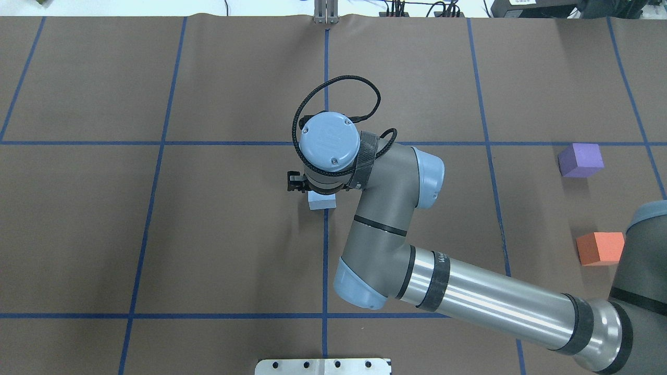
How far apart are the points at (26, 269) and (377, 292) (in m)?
0.78
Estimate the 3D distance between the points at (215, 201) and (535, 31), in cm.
98.7
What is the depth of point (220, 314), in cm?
75.7
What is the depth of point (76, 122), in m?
0.91
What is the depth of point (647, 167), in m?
0.89
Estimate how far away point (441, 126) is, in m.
0.93
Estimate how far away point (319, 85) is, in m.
0.95
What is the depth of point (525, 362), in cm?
73.2
